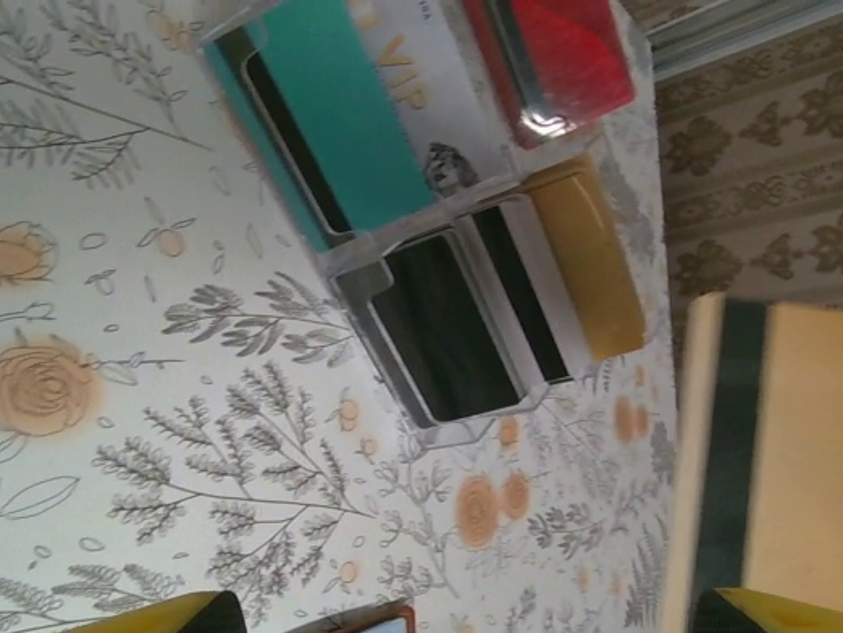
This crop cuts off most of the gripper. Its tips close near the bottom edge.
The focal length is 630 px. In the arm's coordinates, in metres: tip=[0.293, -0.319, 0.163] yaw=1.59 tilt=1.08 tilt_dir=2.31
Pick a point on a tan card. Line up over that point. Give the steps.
Tan card: at (817, 469)
Going straight down, the gripper lands at: (53, 563)
Error right in the image ≈ 0.079 m
Error up in the image ≈ 0.022 m
Image right, in the arm's axes = (cos(yaw), sin(yaw)) = (cos(1.59), sin(1.59)) = (-0.019, 1.000)
Image up, in the arm's axes = (-sin(yaw), cos(yaw)) = (-1.000, -0.019)
Move = error right × image right + error up × image up = 0.079 × (-0.019, 1.000) + 0.022 × (-1.000, -0.019) = (-0.024, 0.079) m
New position = tip + move = (0.293, -0.319) + (-0.024, 0.079) = (0.269, -0.240) m
Length of the move = √((-0.024)² + 0.079²) = 0.083 m
Lined up before moving (within 0.02 m)? 0.083 ≥ 0.02, so no
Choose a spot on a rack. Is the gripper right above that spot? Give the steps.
Rack: at (362, 299)
Going straight down, the gripper lands at: (53, 563)
Error right in the image ≈ 0.107 m
Error up in the image ≈ 0.102 m
Image right, in the arm's axes = (cos(yaw), sin(yaw)) = (cos(1.59), sin(1.59)) = (-0.019, 1.000)
Image up, in the arm's axes = (-sin(yaw), cos(yaw)) = (-1.000, -0.019)
Move = error right × image right + error up × image up = 0.107 × (-0.019, 1.000) + 0.102 × (-1.000, -0.019) = (-0.104, 0.105) m
New position = tip + move = (0.293, -0.319) + (-0.104, 0.105) = (0.189, -0.214) m
Length of the move = √((-0.104)² + 0.105²) = 0.148 m
Lined up (within 0.02 m)? 0.148 ≥ 0.02, so no
